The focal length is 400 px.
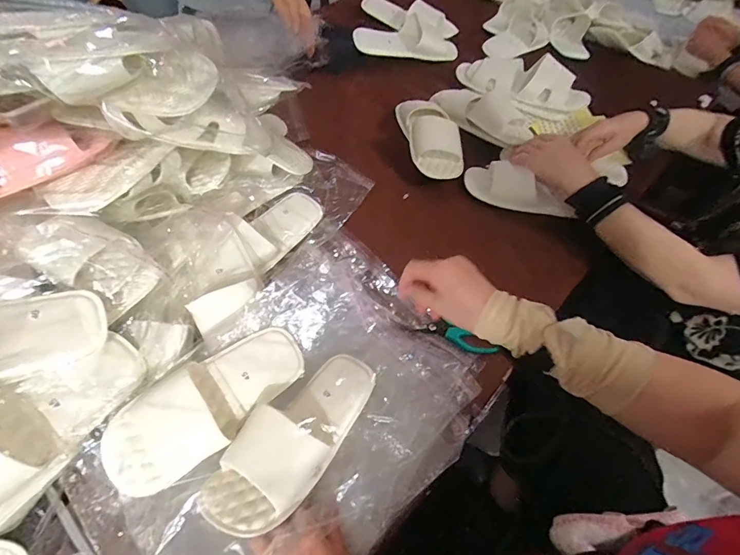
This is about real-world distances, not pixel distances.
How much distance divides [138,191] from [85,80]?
5.69 inches

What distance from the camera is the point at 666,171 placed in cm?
85.6

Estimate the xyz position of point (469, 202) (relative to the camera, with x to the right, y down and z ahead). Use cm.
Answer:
(17.9, -13.4, 72.4)

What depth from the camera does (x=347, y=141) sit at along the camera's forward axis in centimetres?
83.2

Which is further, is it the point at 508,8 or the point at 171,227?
the point at 508,8

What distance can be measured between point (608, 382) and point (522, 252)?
1.156 ft

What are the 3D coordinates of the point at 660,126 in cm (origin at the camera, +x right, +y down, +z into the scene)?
(55.4, -28.7, 77.1)

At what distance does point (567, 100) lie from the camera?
88.6 centimetres

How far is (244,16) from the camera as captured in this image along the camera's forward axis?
975 millimetres

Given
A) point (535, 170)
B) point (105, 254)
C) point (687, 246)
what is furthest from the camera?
point (535, 170)

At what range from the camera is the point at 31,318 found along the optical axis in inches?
17.19

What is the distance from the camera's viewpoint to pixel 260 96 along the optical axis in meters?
0.653

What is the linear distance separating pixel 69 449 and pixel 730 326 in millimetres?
963

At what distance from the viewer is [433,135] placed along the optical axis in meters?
0.751

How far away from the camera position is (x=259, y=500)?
0.420 meters

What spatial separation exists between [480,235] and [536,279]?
120 millimetres

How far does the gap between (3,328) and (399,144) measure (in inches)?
26.19

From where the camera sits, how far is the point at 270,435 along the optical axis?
43.7 centimetres

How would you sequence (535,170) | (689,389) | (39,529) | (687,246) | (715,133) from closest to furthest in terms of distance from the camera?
(689,389)
(39,529)
(687,246)
(535,170)
(715,133)

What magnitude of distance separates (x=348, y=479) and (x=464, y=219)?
0.464m

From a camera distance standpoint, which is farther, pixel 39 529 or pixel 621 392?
pixel 39 529

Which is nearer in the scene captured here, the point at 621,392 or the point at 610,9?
the point at 621,392

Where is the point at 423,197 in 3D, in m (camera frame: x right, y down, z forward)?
(0.096, -0.146, 0.734)
